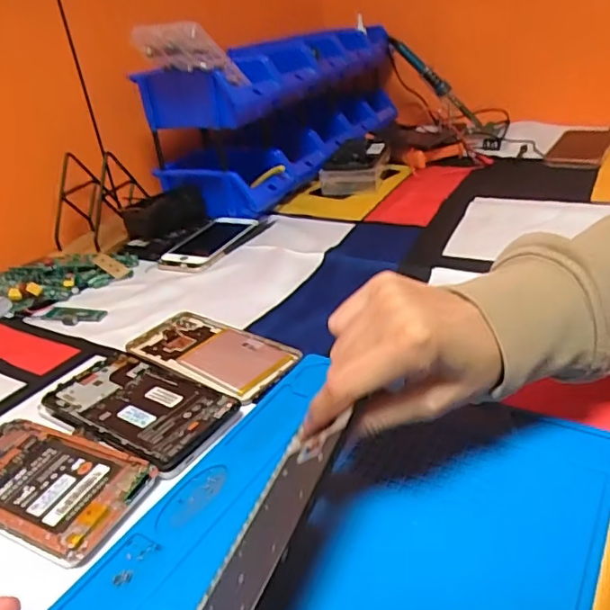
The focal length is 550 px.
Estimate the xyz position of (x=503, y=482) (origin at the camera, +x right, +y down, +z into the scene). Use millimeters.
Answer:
(114, 102, 320)

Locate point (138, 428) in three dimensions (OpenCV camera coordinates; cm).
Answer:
(-11.4, 8.5, 38.0)

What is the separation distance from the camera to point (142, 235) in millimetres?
703

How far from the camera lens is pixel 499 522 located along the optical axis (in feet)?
0.973

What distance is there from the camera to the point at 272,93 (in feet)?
2.406

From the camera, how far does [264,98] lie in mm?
723

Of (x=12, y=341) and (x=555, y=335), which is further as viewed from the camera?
(x=12, y=341)

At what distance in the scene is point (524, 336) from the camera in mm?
288

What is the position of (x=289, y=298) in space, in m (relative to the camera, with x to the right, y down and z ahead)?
(-0.016, -0.007, 0.559)

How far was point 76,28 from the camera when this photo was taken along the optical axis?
2.326 feet

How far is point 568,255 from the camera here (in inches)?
12.26

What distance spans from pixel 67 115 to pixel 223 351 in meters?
0.503

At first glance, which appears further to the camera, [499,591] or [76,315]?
[76,315]

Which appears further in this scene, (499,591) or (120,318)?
(120,318)

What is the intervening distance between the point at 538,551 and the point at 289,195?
0.636 metres

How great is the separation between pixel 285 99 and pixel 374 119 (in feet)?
1.251

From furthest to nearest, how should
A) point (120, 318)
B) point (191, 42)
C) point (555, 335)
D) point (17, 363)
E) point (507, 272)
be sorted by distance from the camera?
point (191, 42) > point (120, 318) > point (17, 363) > point (507, 272) > point (555, 335)

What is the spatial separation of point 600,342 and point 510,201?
43.6cm

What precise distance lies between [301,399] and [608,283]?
0.216 metres

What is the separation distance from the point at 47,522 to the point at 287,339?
23.1cm

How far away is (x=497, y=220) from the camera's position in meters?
0.662

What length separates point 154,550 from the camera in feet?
1.000

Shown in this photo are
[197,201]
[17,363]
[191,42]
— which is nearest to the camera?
[17,363]
